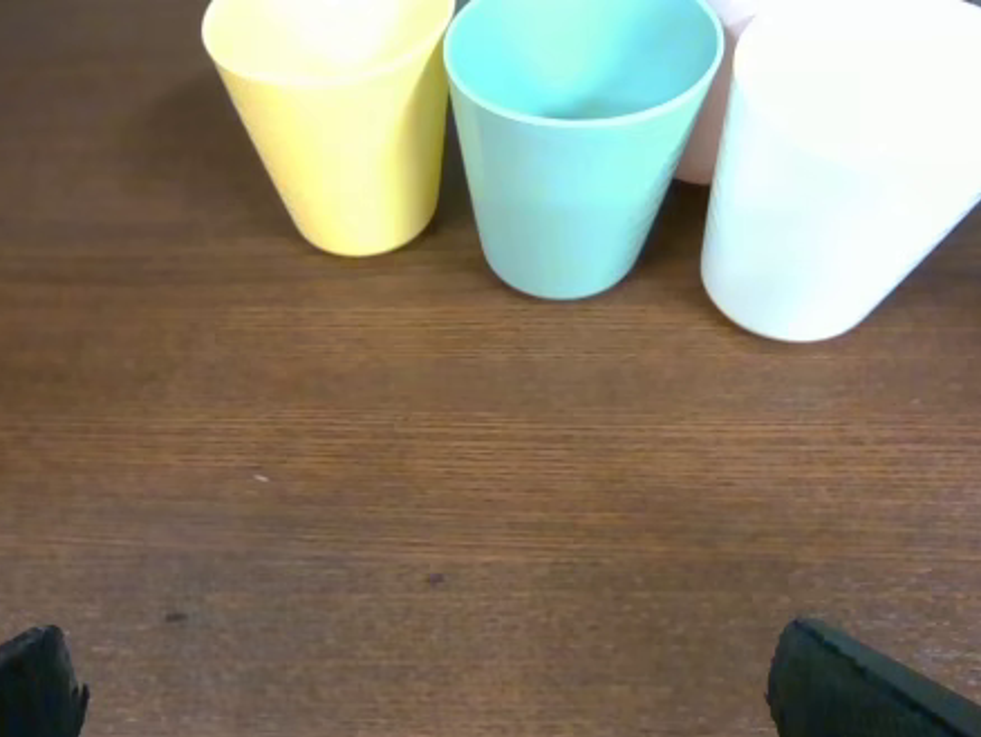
- Where do I need to move, side to side and up and down, to be pointing at the teal cup located at <581, 75>, in mm? Reply in plain English.
- Aiming the tool tip at the teal cup located at <581, 75> without moving forward requires 50mm right and 65mm up.
- lateral/vertical alignment correction for the white cup located at <894, 97>
(Unit: mm) Reply in plain English.
- In the plane perpendicular to the gripper's axis, the tool must move to align with the white cup located at <894, 97> by 125mm right and 61mm up.
- Quick one: fingertip distance to the yellow cup located at <368, 191>, in mm? Reply in plain English.
- Straight-line range from the fingertips to the yellow cup located at <368, 191>: 186mm.
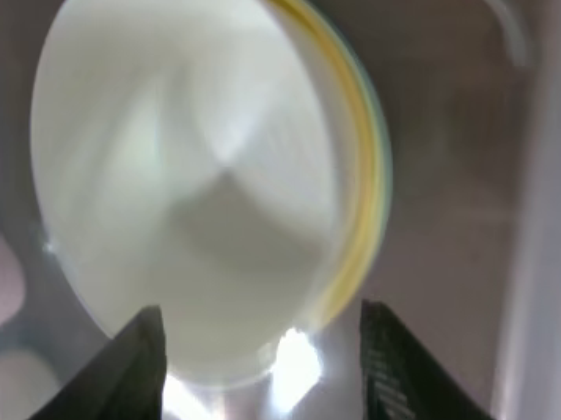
- Where do I need to move, side to side and up and down, to be pointing at the container located at <553, 153>, in mm? Reply in plain English.
- Aiming the tool tip at the container located at <553, 153> without moving forward requires 95mm right and 3mm up.
